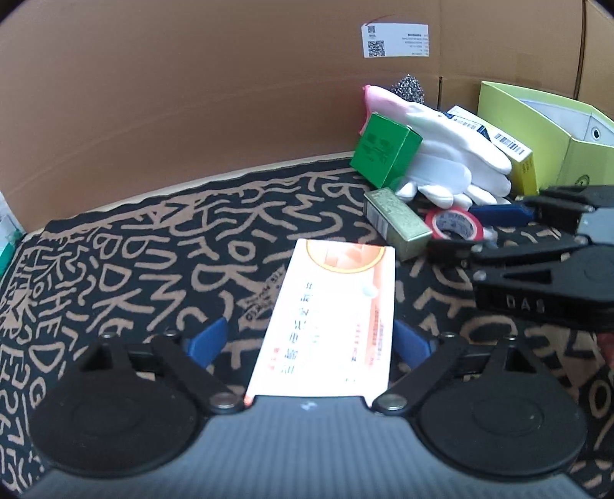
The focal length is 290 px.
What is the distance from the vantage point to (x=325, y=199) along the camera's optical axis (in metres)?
0.256

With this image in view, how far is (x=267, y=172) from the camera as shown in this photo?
11.98 inches

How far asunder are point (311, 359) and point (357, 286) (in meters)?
0.049

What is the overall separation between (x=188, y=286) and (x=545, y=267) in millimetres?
221

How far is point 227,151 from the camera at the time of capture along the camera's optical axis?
0.303 metres

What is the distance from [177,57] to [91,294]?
0.793 feet

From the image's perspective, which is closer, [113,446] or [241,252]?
[113,446]

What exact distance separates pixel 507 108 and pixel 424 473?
342mm

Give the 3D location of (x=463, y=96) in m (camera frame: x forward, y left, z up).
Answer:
(0.286, -0.198, 0.196)

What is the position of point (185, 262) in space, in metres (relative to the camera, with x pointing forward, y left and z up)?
(0.216, 0.099, -0.010)

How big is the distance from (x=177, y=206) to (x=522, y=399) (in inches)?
12.02

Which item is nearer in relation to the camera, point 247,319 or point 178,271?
point 247,319

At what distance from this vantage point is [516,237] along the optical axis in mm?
198

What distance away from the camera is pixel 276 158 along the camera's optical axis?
0.320 m

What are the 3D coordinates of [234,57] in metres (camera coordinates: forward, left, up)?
(0.229, 0.073, 0.190)

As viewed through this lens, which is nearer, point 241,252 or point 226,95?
point 241,252

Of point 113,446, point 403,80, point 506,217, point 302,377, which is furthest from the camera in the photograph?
point 403,80

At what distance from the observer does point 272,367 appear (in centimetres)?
12.4

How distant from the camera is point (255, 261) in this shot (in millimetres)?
209

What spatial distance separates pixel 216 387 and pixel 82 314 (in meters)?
0.208

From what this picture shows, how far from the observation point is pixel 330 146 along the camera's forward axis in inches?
12.54

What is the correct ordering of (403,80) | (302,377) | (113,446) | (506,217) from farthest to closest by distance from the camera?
(403,80)
(506,217)
(302,377)
(113,446)

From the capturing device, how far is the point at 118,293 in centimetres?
19.7
